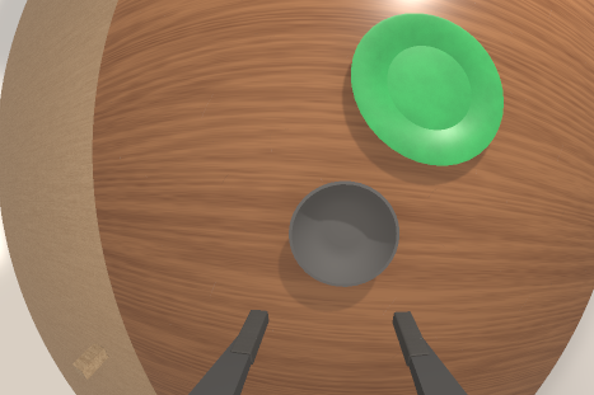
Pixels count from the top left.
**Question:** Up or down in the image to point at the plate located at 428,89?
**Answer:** up

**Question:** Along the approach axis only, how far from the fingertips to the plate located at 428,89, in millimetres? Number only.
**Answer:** 139

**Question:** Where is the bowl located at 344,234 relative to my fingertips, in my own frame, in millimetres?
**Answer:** right by 13, then up by 3, then forward by 142

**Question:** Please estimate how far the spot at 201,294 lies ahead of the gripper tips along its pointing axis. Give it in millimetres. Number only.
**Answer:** 151

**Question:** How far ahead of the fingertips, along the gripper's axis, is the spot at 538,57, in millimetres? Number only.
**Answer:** 139

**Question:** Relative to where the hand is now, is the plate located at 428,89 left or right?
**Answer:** right

